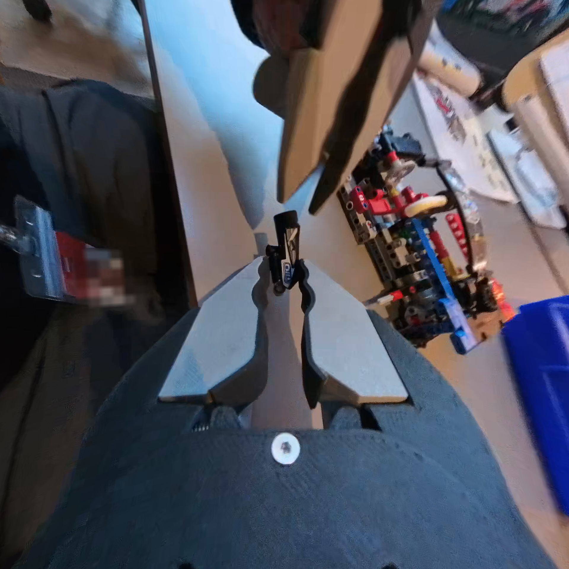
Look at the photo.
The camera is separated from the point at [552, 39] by 0.42 metres.
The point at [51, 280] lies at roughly 0.13 metres from the camera.
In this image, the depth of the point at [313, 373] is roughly 0.07 metres.
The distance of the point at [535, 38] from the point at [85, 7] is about 1.53 metres.
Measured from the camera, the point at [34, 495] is 0.16 metres away.
